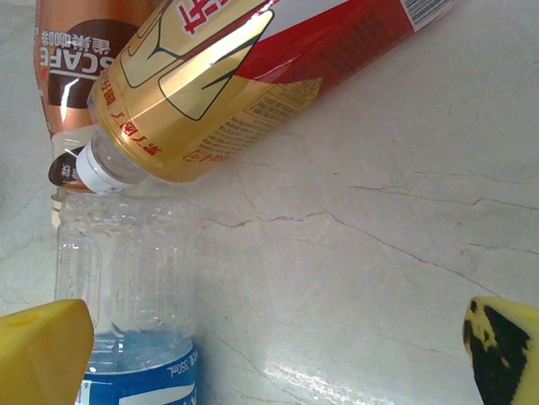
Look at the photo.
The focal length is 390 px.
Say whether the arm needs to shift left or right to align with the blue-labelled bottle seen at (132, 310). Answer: left
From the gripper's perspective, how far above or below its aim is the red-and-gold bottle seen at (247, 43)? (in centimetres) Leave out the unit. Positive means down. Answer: -5.4
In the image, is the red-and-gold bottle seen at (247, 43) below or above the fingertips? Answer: above
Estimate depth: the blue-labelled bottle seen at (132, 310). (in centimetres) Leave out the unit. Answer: 16.7
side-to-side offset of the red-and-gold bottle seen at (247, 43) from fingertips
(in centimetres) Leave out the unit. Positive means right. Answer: -1.0
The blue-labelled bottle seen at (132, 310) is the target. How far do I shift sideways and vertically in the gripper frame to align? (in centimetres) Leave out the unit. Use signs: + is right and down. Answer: -6.1, 5.4
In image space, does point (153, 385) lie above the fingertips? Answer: no
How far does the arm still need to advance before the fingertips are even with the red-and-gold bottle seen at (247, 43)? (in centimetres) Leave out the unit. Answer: 6.6
